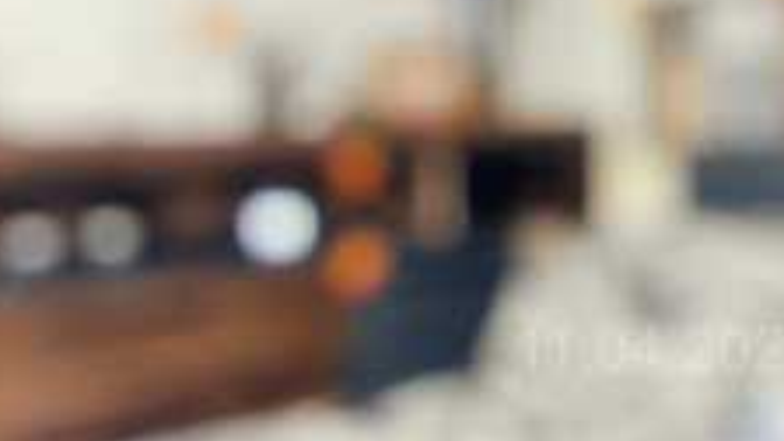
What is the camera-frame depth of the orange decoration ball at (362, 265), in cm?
234.4
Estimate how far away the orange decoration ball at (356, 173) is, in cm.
238.9
